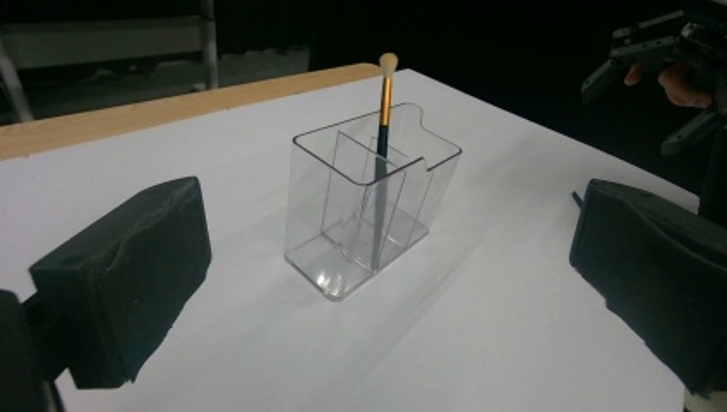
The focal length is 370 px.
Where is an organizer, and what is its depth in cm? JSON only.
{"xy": [364, 198], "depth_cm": 20.6}
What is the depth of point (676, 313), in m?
0.062
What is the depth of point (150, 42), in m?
1.643
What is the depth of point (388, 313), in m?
0.263
